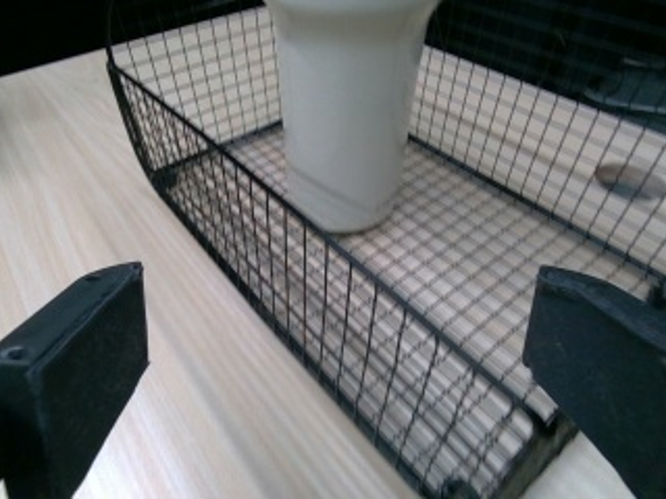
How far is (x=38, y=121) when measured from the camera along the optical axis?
0.431m

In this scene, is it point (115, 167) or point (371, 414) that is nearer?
point (371, 414)

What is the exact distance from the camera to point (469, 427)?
0.220 m

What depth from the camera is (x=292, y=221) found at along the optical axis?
0.326 metres

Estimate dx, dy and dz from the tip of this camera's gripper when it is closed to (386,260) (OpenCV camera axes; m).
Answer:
(0.035, 0.001, 0.186)

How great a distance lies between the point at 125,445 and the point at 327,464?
9.7cm

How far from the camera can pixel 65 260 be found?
0.294 meters

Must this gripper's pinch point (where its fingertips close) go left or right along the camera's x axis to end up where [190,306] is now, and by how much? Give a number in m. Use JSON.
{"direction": "left", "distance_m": 0.085}

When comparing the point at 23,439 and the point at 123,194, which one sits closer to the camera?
the point at 23,439

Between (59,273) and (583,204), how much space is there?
0.372 meters

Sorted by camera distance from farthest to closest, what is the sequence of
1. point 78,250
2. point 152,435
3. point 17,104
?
point 17,104 → point 78,250 → point 152,435

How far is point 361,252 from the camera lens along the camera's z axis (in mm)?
304

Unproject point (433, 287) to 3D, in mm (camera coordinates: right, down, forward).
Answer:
(61, 23, 283)

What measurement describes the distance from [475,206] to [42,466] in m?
0.321

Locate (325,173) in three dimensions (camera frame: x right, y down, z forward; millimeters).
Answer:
(-5, -46, 275)

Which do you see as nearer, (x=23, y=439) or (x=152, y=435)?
(x=23, y=439)

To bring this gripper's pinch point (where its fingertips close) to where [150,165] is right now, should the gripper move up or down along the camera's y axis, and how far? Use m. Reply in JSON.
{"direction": "up", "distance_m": 0.074}

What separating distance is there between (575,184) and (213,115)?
32.2cm

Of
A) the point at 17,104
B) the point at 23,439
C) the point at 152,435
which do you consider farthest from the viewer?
the point at 17,104

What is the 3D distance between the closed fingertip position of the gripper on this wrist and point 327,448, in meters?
0.132

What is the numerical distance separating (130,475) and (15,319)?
0.431ft

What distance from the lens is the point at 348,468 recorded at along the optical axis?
207mm

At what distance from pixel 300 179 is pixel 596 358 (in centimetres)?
23.1

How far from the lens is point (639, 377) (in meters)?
0.070

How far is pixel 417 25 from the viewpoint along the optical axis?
0.736 ft

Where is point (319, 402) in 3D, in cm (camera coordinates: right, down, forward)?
(-0.7, 7.7, 22.9)

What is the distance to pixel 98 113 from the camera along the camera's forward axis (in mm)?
443
